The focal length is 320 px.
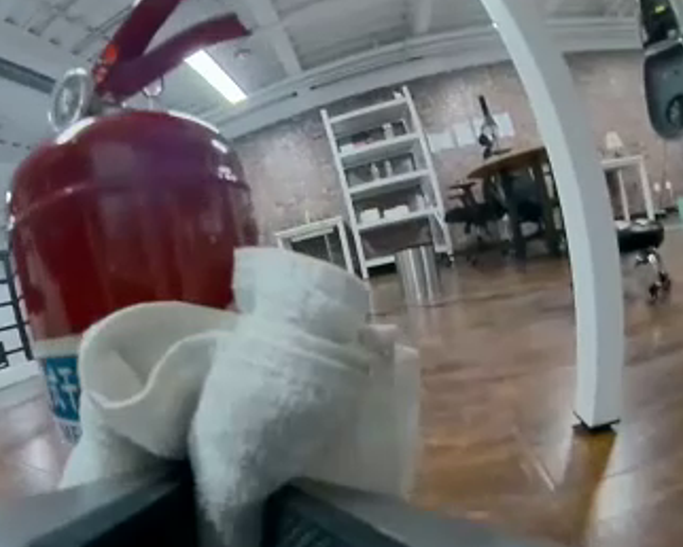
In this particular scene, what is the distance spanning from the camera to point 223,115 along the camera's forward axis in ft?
13.604

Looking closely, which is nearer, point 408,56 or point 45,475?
point 45,475

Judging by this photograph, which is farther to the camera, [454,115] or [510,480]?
[454,115]

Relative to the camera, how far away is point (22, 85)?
184.5 centimetres

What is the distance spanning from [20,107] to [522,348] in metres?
4.329

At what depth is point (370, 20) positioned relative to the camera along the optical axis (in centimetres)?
362.7

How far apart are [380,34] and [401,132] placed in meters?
1.364

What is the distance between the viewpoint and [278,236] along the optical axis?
13.447 feet

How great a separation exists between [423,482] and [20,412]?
1556mm

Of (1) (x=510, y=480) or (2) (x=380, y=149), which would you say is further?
(2) (x=380, y=149)

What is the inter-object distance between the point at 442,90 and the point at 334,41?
1574 millimetres

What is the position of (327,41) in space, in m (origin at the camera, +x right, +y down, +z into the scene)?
(-0.005, -3.022, 3.827)

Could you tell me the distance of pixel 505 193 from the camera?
8.994 ft

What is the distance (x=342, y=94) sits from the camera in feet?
14.034

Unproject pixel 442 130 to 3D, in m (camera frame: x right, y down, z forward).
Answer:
(1.408, -1.892, 4.314)

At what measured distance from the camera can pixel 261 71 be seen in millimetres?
3958

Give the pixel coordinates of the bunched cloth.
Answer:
[242,367]

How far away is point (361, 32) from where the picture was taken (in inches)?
151.29

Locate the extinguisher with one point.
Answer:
(130, 223)
